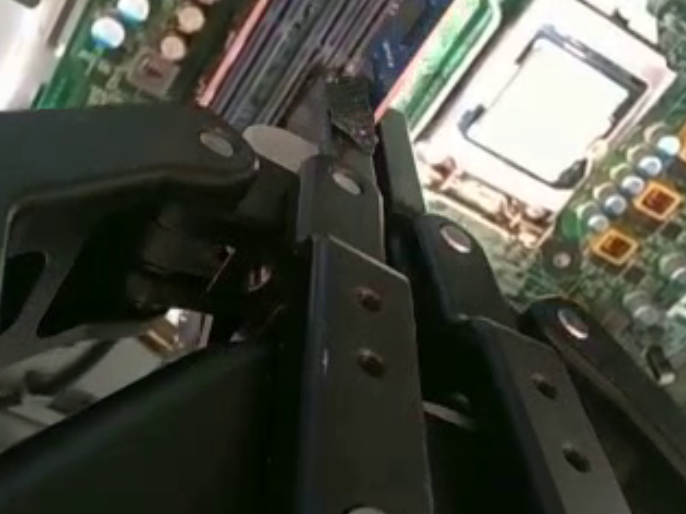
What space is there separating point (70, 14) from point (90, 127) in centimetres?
14.4

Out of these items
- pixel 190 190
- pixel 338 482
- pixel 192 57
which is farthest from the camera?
pixel 192 57

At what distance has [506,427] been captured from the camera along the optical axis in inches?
3.46

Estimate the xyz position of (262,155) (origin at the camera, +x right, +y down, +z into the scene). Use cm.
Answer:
(-1.2, -1.5, 12.7)

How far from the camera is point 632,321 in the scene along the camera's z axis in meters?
0.278

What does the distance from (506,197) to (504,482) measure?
169 mm

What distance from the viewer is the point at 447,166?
240mm

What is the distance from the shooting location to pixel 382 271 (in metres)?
0.102

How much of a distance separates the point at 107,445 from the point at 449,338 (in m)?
0.047

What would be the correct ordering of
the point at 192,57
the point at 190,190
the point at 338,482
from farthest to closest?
the point at 192,57 > the point at 190,190 > the point at 338,482

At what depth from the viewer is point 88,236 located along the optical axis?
9.5cm

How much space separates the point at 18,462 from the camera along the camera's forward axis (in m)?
0.066

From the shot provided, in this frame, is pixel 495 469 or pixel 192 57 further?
pixel 192 57

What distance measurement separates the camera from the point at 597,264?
0.866 feet

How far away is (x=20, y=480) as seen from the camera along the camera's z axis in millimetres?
64

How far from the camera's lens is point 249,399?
8.2cm

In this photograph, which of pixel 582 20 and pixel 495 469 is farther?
pixel 582 20

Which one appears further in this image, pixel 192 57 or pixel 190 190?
pixel 192 57

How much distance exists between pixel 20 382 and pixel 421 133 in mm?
165

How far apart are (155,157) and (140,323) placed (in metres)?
0.022

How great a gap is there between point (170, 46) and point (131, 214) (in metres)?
0.117

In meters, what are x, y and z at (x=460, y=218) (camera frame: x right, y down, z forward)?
(0.034, -0.011, 0.254)

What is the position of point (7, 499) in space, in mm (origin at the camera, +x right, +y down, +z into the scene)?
(-24, 17, 62)
